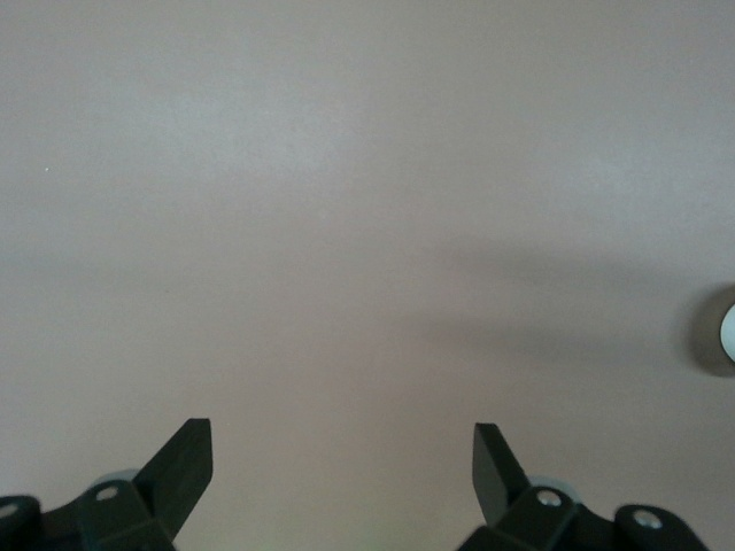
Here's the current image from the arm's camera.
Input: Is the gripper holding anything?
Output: No, nothing is between its fingers.
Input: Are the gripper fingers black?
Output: Yes, they're black.
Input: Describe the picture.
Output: Two black gripper fingers reach in from the bottom over a plain, pale greyish surface, with part of a whitish rounded object at the right edge.
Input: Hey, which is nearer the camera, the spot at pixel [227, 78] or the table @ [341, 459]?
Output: the spot at pixel [227, 78]
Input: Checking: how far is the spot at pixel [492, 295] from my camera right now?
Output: 548 millimeters
